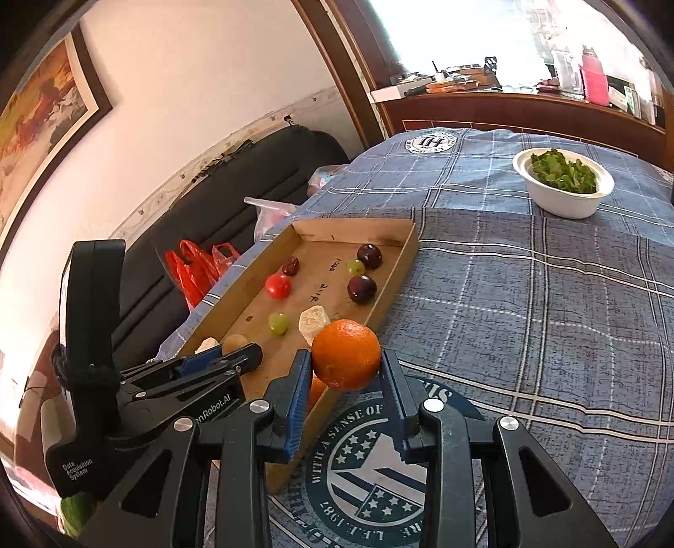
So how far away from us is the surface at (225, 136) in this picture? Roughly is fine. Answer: 1.12 meters
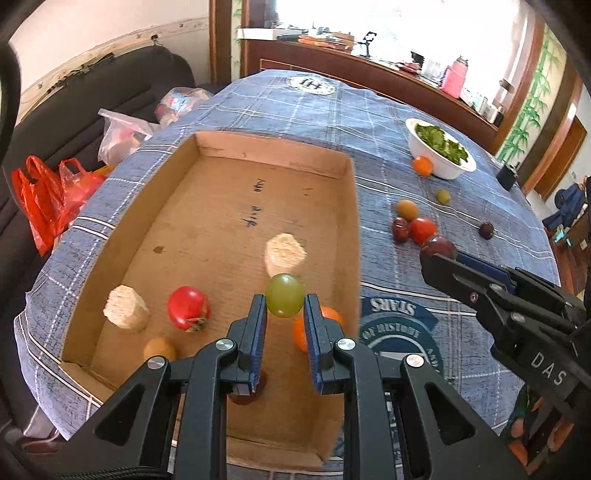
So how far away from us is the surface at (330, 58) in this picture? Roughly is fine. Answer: 0.66 meters
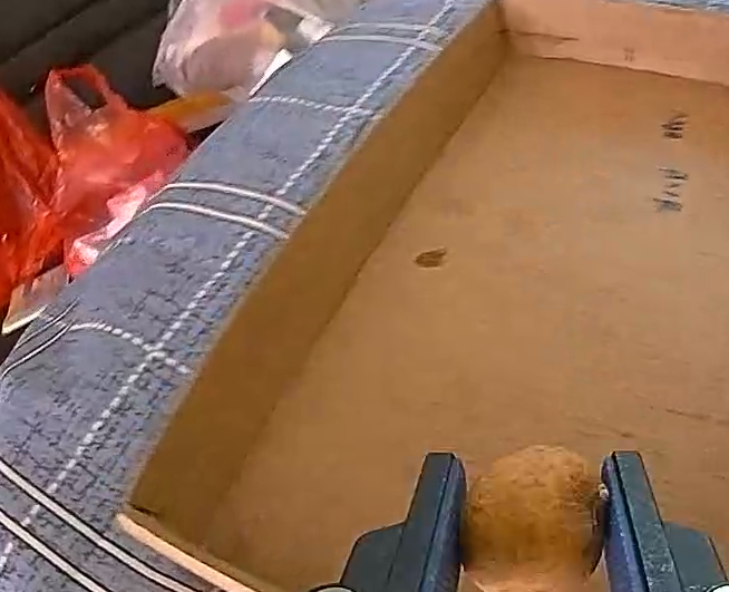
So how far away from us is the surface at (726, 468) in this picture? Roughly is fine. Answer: 0.18 meters
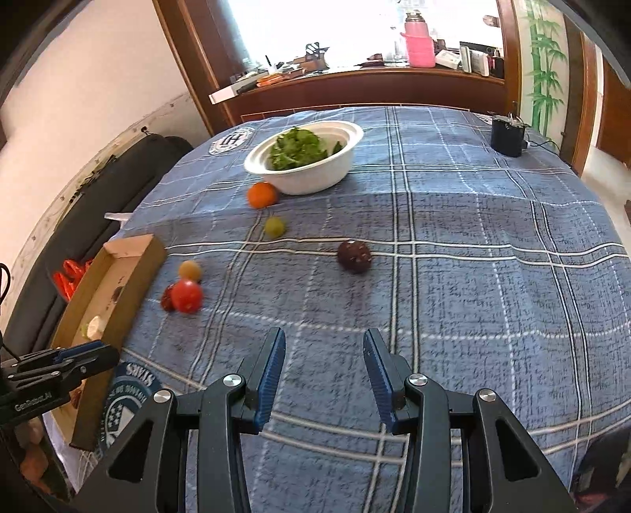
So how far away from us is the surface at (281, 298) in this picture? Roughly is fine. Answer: 0.20 meters
